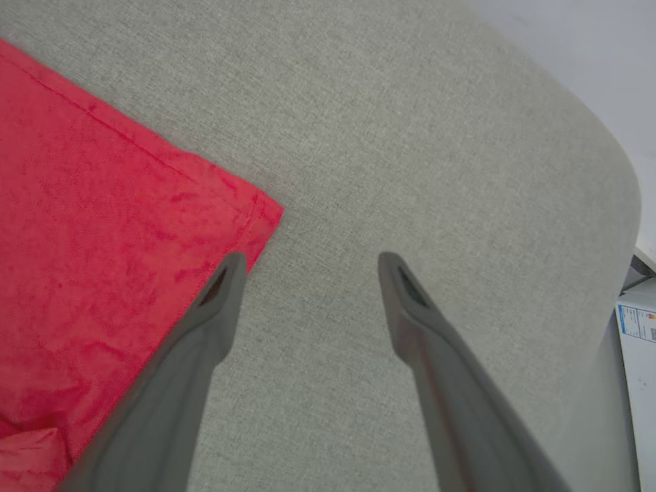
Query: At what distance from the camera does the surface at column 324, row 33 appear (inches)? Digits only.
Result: 7.9
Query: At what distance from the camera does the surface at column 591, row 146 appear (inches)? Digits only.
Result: 11.1
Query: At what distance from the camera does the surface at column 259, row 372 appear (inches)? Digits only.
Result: 7.5
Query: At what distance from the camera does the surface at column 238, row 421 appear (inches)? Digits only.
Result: 7.5
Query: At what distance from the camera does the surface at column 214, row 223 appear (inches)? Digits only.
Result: 7.0
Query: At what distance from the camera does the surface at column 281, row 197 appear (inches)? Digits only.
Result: 7.5
